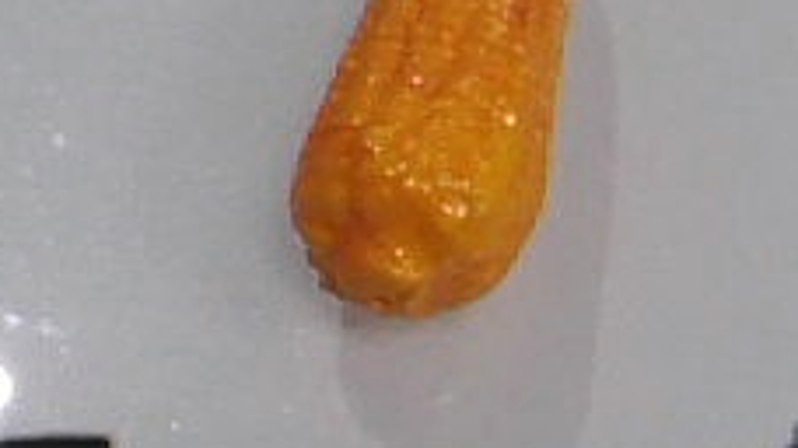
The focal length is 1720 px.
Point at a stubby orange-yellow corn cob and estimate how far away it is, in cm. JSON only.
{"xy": [418, 187], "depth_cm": 31.0}
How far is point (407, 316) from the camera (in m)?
0.340
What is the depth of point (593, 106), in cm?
37.7
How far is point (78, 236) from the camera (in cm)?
35.2
